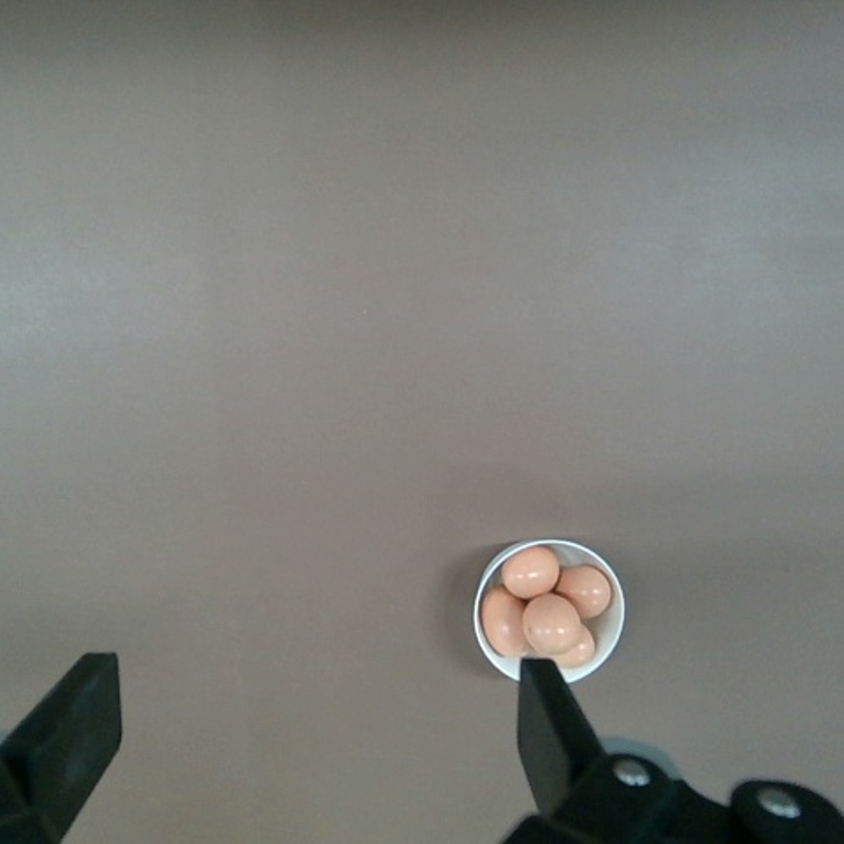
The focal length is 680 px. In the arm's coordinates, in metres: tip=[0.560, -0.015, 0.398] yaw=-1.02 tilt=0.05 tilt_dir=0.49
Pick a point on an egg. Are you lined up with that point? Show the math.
Egg: at (531, 570)
Spot straight below the gripper: (351, 464)
Error right in the image ≈ 0.137 m
Error up in the image ≈ -0.076 m
Image right, in the arm's axes = (cos(yaw), sin(yaw)) = (cos(-1.02), sin(-1.02)) = (0.523, -0.852)
Image up, in the arm's axes = (-sin(yaw), cos(yaw)) = (0.852, 0.523)
Move = error right × image right + error up × image up = 0.137 × (0.523, -0.852) + (-0.076) × (0.852, 0.523) = (0.007, -0.156) m
New position = tip + move = (0.560, -0.015) + (0.007, -0.156) = (0.567, -0.171) m
Distance to move = √(0.007² + (-0.156)²) = 0.156 m
Lined up (within 0.02 m)? 0.156 ≥ 0.02, so no
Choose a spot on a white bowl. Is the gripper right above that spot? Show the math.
White bowl: at (605, 628)
Spot straight below the gripper: (351, 464)
Error right in the image ≈ 0.198 m
Error up in the image ≈ -0.127 m
Image right, in the arm's axes = (cos(yaw), sin(yaw)) = (cos(-1.02), sin(-1.02)) = (0.523, -0.852)
Image up, in the arm's axes = (-sin(yaw), cos(yaw)) = (0.852, 0.523)
Move = error right × image right + error up × image up = 0.198 × (0.523, -0.852) + (-0.127) × (0.852, 0.523) = (-0.005, -0.235) m
New position = tip + move = (0.560, -0.015) + (-0.005, -0.235) = (0.555, -0.250) m
Distance to move = √((-0.005)² + (-0.235)²) = 0.235 m
Lined up (within 0.02 m)? 0.235 ≥ 0.02, so no
